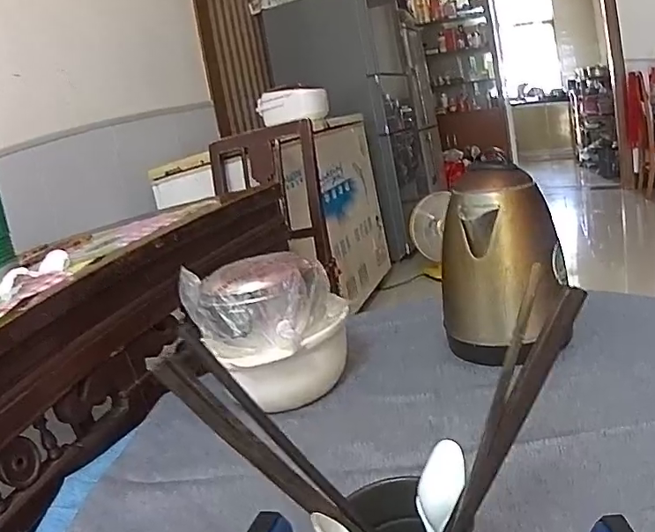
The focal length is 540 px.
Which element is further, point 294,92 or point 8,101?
point 294,92

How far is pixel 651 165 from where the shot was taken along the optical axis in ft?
11.763

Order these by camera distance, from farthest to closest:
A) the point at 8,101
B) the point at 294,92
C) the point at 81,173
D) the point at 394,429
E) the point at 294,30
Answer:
the point at 294,30
the point at 294,92
the point at 81,173
the point at 8,101
the point at 394,429

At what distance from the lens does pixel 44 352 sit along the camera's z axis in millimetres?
556

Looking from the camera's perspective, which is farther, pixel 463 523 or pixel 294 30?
pixel 294 30

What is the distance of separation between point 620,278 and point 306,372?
6.870 ft

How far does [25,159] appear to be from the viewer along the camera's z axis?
5.116ft

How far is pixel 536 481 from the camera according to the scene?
380mm

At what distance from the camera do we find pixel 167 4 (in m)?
2.225

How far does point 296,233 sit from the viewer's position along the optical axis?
1790mm

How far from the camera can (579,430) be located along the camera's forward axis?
426mm

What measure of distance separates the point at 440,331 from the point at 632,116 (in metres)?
3.938

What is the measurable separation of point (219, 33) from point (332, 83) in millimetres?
681

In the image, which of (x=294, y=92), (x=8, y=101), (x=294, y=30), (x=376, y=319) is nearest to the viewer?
(x=376, y=319)

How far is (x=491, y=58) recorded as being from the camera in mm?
4155

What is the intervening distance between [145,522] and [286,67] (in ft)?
9.307

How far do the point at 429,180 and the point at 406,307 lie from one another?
2908 mm

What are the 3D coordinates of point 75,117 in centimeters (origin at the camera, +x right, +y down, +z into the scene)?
(-91.7, -56.4, 176.3)

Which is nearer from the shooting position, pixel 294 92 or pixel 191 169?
pixel 191 169

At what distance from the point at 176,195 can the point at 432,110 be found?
254.5 cm

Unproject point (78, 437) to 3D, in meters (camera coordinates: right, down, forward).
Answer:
(-0.311, 0.188, 0.587)

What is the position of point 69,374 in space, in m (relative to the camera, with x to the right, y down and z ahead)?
(-0.311, 0.112, 0.585)

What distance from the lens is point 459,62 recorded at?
4.248 meters
